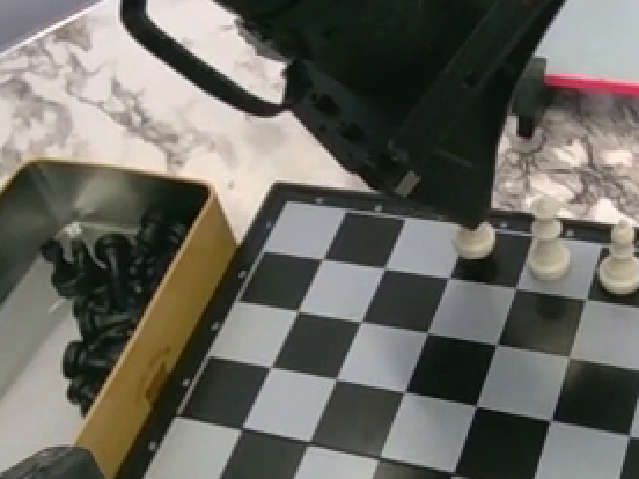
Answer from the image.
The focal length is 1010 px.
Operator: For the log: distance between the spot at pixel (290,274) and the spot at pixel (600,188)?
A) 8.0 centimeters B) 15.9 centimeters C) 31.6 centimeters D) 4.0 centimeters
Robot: B) 15.9 centimeters
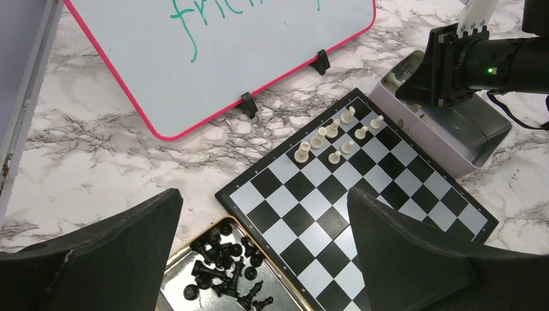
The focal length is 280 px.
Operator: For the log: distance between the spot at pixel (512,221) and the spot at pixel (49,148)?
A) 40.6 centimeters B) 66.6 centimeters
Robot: B) 66.6 centimeters
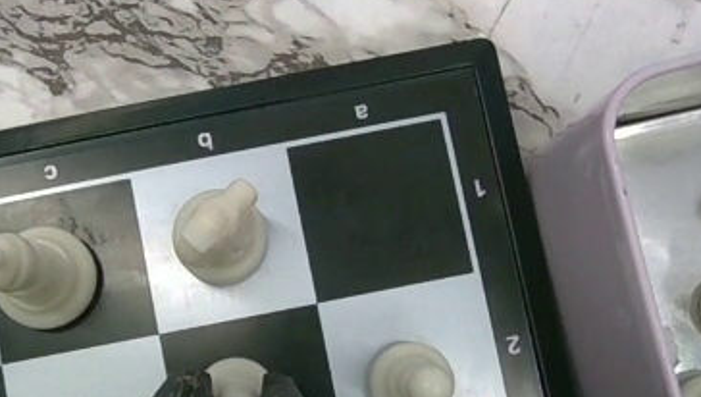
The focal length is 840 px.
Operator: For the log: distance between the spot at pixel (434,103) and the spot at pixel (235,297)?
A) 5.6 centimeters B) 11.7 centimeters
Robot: A) 5.6 centimeters
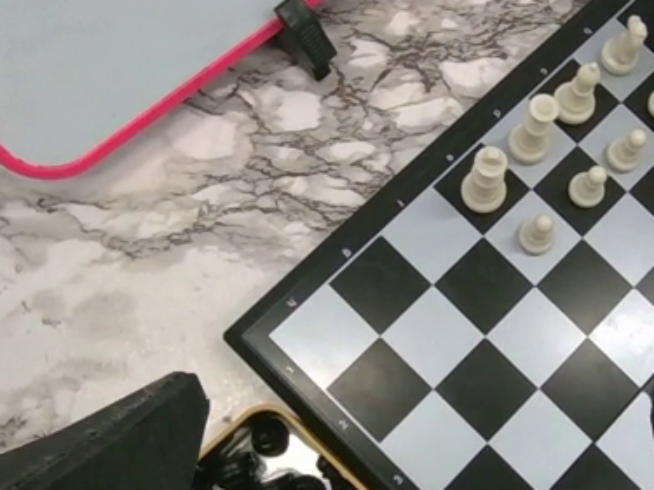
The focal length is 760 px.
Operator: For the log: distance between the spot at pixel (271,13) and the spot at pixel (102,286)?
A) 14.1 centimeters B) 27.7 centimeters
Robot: A) 14.1 centimeters
